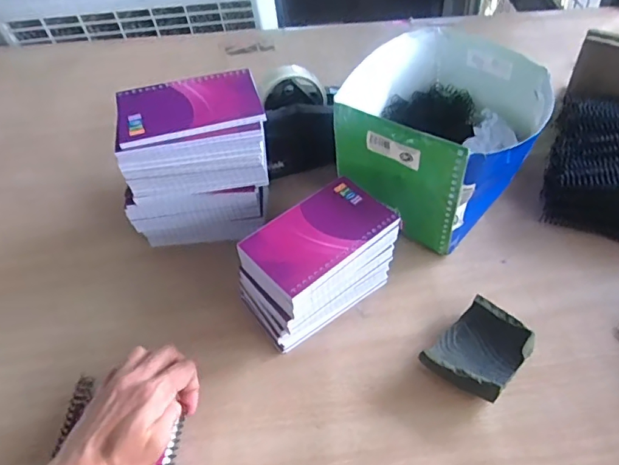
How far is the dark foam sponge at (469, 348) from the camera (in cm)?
45.0
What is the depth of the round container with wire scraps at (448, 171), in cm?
58.1
